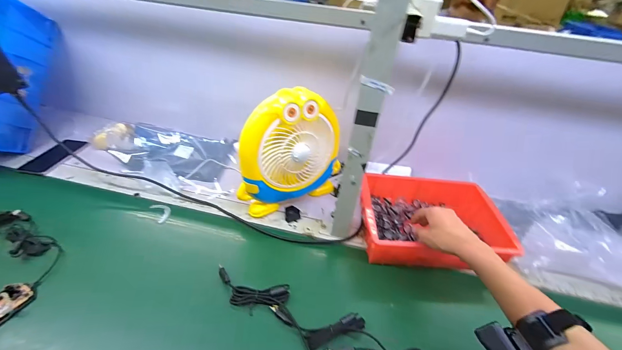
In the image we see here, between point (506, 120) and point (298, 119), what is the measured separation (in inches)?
49.58

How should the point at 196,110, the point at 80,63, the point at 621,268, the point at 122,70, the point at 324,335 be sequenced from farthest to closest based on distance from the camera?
the point at 196,110 > the point at 122,70 > the point at 80,63 > the point at 621,268 > the point at 324,335

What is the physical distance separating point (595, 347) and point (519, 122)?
4.051 feet

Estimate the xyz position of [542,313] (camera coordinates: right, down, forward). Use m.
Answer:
(0.275, 0.164, 0.312)

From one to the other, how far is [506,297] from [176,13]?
1128 mm

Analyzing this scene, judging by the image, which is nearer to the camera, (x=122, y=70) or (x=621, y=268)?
(x=621, y=268)

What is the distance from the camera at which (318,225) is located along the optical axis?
0.605 m

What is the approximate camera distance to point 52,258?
19.39 inches

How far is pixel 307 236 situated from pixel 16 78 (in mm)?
668

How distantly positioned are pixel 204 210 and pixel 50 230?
0.291m

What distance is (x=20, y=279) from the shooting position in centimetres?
45.3

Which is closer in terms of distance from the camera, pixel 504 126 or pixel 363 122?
pixel 363 122

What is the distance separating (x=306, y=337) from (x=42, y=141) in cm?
89.8

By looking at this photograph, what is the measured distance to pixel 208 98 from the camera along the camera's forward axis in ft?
3.350

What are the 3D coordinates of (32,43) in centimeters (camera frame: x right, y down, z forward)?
(-70.7, -33.4, 66.8)

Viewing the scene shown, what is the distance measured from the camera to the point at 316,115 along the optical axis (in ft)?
1.779

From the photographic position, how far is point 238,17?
0.962 metres

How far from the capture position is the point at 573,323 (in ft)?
1.002

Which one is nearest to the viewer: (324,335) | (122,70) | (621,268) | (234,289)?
(324,335)

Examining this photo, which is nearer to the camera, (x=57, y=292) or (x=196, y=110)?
(x=57, y=292)

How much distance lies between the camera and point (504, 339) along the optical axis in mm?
326

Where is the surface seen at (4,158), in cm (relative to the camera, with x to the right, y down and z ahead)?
(-78.5, -4.3, 67.4)

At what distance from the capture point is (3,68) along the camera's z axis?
0.501 m
